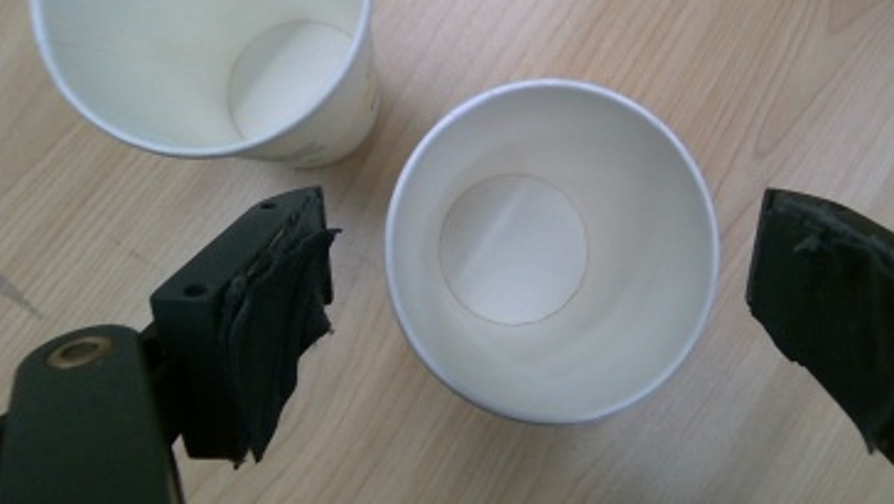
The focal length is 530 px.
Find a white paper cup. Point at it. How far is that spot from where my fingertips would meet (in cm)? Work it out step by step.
Where the fingertips would meet: pixel (534, 239), depth ≈ 11.2 cm
White paper cup: pixel (202, 8), depth ≈ 16.0 cm
Ahead = object depth - fingertip depth = 16.0 - 11.2 = 4.8 cm
Right of the fingertips ≈ -9.6 cm
Down from the fingertips ≈ -6.7 cm
Straight-line distance = sqrt(ahead^2 + right^2 + down^2) = sqrt(4.8^2 + (-9.6)^2 + (-6.7)^2) = 12.7 cm
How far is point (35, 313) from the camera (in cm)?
18.1
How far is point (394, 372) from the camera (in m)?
0.185
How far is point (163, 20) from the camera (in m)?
0.146
